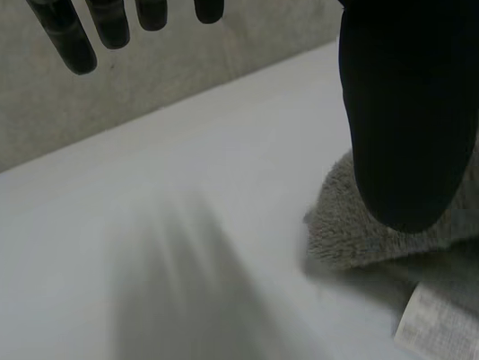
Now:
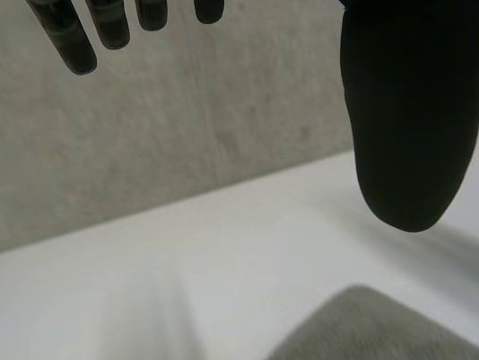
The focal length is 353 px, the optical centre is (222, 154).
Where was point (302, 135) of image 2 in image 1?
[316, 13]
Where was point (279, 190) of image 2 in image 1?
[299, 71]
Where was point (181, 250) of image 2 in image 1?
[205, 133]
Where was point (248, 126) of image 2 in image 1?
[258, 5]
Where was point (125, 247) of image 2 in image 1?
[141, 142]
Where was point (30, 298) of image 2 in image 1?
[49, 198]
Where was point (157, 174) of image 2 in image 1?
[163, 69]
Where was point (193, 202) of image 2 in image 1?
[206, 96]
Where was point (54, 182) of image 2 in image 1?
[51, 86]
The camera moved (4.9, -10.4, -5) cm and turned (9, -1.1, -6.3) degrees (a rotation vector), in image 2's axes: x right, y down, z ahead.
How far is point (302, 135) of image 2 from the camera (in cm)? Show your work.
Match in image 1: (316, 13)
Lens distortion: small
With the camera's turn undone = (316, 13) rotated by (-9, 1.1, 6.3) degrees = (330, 84)
Shift in y = 84 − 135 = -51 px
Pixels from centre = 84 − 154 = -70 px
Depth = (focal length × move down − pixels from centre × move ahead) ÷ shift = (353 × (-10.4) − (-70) × (-5)) ÷ (-51) = (-3671.2 − 350) ÷ (-51) = -4021.2 ÷ (-51) = 78.8 cm
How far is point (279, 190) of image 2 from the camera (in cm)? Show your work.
Match in image 1: (299, 71)
Lens distortion: small
With the camera's turn undone = (299, 71) rotated by (-9, 1.1, 6.3) degrees = (310, 137)
Shift in y = 137 − 190 = -53 px
Pixels from centre = 137 − 154 = -17 px
Depth = (focal length × move down − pixels from centre × move ahead) ÷ shift = (353 × (-10.4) − (-17) × (-5)) ÷ (-53) = (-3671.2 − 85) ÷ (-53) = -3756.2 ÷ (-53) = 70.9 cm
